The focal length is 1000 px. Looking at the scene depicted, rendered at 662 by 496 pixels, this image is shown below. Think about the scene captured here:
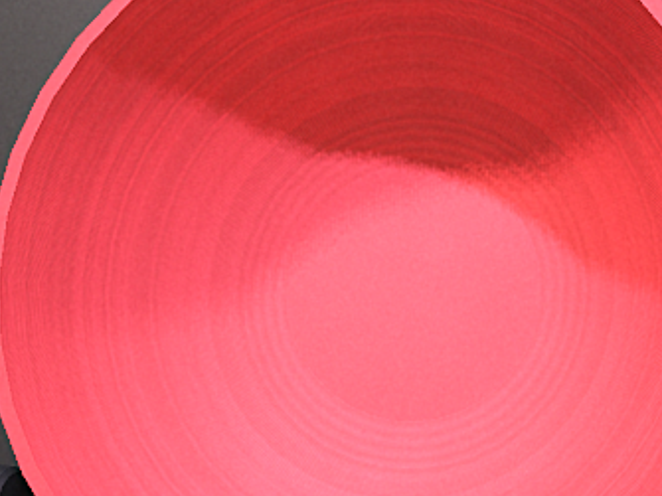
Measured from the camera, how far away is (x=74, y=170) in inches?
8.45

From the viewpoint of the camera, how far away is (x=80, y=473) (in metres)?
0.200

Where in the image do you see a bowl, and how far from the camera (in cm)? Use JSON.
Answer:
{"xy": [376, 283], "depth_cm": 22.5}

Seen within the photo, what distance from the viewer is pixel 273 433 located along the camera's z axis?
8.76 inches

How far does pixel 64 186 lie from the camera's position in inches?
8.41

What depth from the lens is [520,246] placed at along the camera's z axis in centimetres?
21.6

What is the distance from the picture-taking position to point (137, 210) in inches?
8.84

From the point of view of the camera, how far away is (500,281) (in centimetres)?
21.6

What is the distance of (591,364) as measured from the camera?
20.3 centimetres
